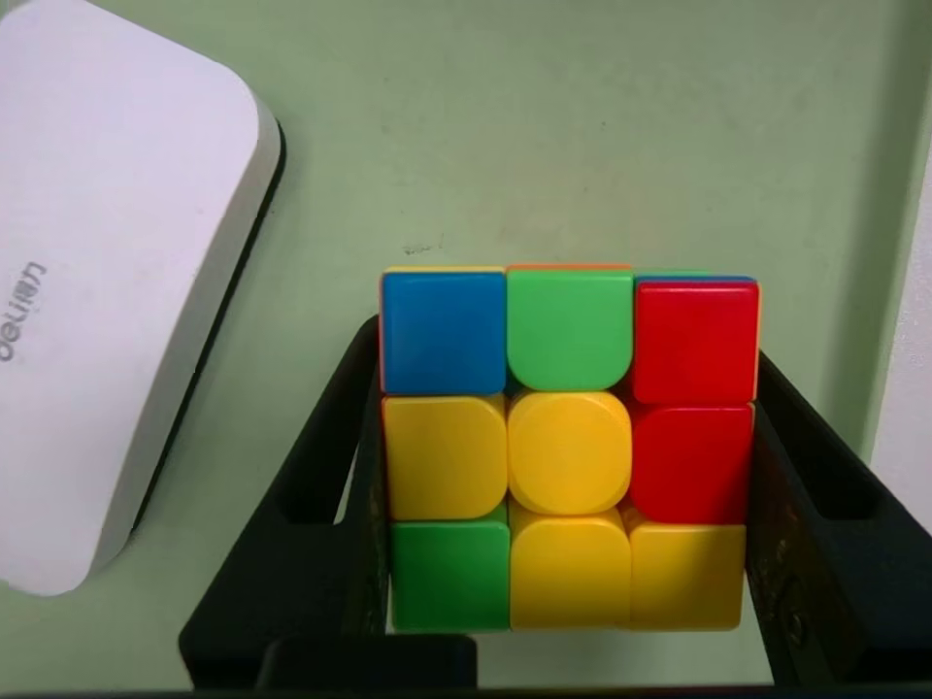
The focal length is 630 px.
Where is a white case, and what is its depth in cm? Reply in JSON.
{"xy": [59, 330], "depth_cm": 13.1}
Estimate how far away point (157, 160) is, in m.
0.130
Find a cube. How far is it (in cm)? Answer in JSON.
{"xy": [569, 446], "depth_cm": 10.0}
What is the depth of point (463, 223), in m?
0.155
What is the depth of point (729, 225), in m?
0.152
